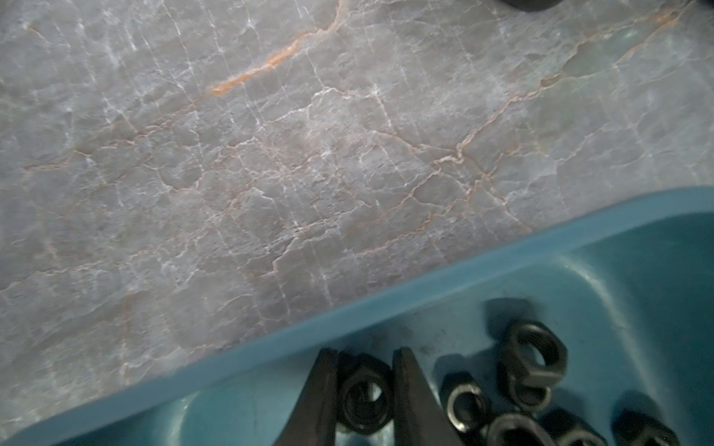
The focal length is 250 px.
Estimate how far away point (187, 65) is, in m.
0.139
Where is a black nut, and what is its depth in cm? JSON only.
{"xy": [526, 333], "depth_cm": 10.5}
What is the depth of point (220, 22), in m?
0.140
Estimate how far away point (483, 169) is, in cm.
12.5
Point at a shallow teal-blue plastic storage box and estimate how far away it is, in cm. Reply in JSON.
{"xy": [613, 276], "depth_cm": 10.8}
